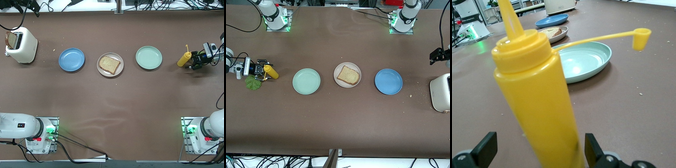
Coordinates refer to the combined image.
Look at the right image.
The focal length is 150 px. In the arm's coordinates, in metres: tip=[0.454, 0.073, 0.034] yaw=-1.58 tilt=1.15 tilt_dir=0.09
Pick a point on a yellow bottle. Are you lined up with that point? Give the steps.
Yellow bottle: at (539, 116)
Spot straight below the gripper: (551, 158)
Offset right in the image ≈ 0.017 m (measured in the arm's xy plane; from this camera angle, the point appears left of the landing spot)
Offset up in the image ≈ -0.033 m (measured in the arm's xy plane; from this camera angle, the point appears above the landing spot)
Image right, in the arm's axes = (cos(yaw), sin(yaw)) = (cos(-1.58), sin(-1.58)) = (-0.009, -1.000)
Image up, in the arm's axes = (-sin(yaw), cos(yaw)) = (1.000, -0.009)
Move = offset right × image right + offset up × image up = 0.017 × (-0.009, -1.000) + (-0.033) × (1.000, -0.009) = (-0.033, -0.017) m
Goal = tip + move = (0.454, 0.073) + (-0.033, -0.017) = (0.421, 0.056) m
Distance to move = √((-0.033)² + (-0.017)²) = 0.037 m
Lined up (within 0.02 m)? 0.037 ≥ 0.02, so no
